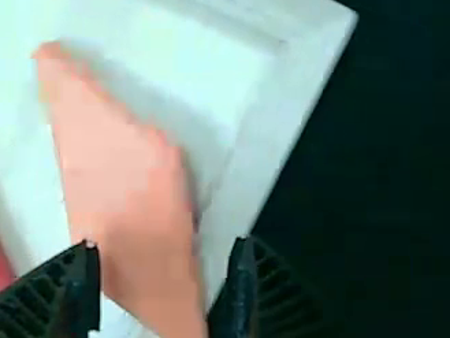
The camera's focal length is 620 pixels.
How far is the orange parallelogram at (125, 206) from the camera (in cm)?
14.0
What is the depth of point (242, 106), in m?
0.134
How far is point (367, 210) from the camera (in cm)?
14.3
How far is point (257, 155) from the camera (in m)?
0.137
